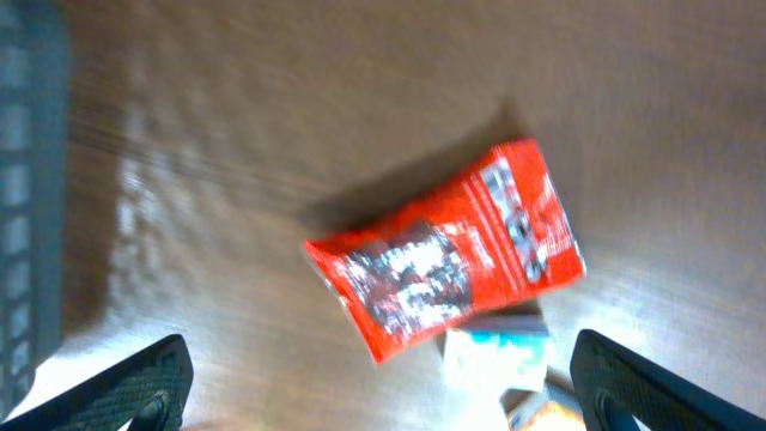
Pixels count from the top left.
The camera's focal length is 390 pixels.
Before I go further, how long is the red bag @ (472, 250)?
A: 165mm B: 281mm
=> A
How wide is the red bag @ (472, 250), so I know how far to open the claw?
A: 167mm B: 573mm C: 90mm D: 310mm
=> C
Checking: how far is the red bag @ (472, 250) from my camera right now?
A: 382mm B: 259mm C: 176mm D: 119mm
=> B
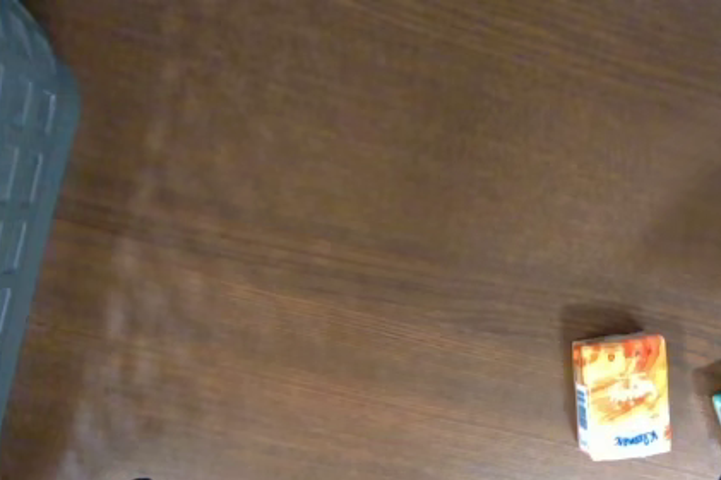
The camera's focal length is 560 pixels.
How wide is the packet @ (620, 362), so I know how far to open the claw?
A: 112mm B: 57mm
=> B
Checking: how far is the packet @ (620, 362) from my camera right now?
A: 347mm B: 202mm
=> A
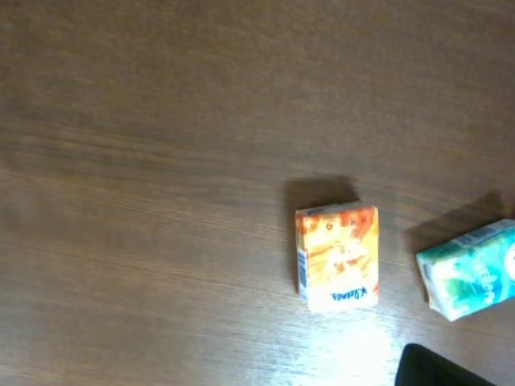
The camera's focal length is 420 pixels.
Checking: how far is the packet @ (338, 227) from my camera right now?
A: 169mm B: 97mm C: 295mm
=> C
